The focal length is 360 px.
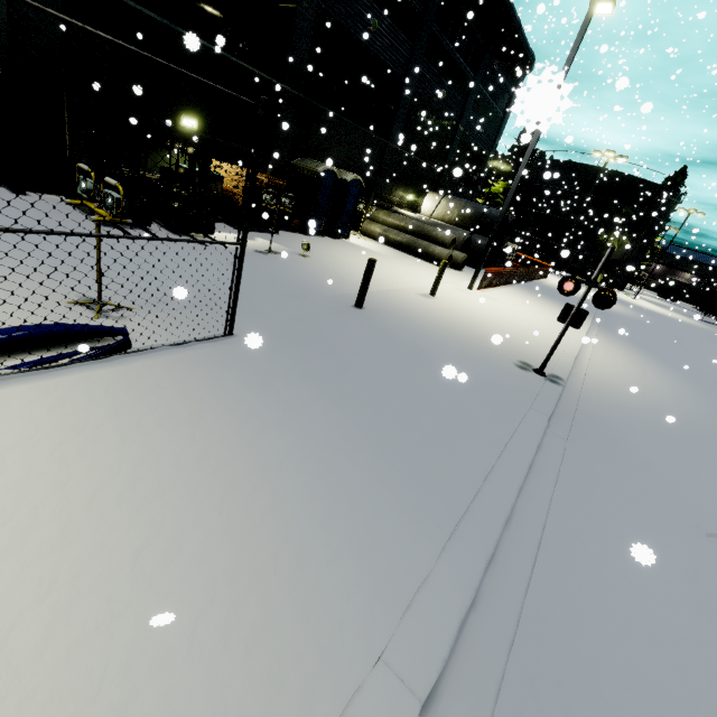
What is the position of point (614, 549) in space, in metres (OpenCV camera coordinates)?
(2.95, 2.20, 4.12)

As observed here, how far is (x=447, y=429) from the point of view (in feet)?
15.9

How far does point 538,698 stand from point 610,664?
2.81 feet

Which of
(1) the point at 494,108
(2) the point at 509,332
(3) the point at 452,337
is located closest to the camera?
(3) the point at 452,337

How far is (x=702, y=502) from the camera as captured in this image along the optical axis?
5.66 m

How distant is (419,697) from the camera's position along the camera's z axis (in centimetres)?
213

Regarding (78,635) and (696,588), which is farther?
(696,588)

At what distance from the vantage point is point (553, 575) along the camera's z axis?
355cm

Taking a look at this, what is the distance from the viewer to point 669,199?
41.6m

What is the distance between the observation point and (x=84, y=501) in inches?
102

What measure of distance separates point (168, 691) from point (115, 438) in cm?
202

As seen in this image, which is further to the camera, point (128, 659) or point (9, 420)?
point (9, 420)

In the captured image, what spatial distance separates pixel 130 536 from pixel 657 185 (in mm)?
57106

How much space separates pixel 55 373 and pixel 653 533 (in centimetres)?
725

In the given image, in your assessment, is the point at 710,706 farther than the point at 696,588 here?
No

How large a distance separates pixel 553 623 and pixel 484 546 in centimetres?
82

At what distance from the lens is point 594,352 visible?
499 inches

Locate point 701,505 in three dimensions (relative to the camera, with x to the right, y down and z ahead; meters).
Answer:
(5.32, 2.28, 5.56)

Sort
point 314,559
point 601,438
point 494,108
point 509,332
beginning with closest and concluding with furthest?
point 314,559, point 601,438, point 509,332, point 494,108

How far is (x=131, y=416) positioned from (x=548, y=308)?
1734cm

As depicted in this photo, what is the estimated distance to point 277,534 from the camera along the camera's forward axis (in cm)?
279

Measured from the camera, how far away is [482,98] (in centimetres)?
2641

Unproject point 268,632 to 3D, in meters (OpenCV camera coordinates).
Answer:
(-0.56, 1.69, 2.22)
